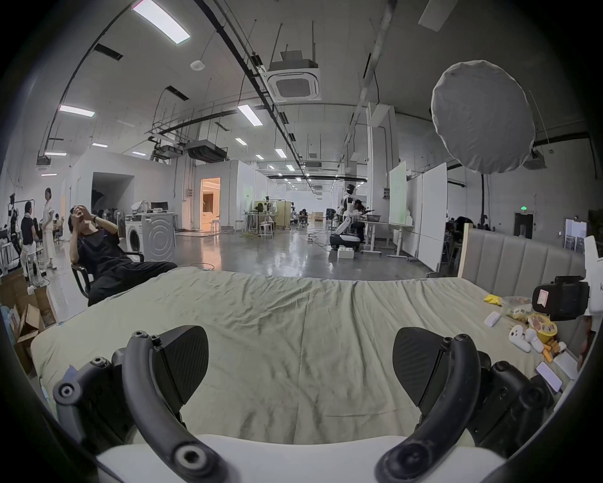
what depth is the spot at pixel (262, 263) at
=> about 3.10 m
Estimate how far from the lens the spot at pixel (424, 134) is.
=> about 5.04 m
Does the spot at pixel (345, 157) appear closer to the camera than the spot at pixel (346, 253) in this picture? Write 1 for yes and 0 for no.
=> 0
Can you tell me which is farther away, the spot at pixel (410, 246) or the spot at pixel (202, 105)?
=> the spot at pixel (202, 105)
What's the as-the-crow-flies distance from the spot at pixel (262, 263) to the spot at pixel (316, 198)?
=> about 4.59 m
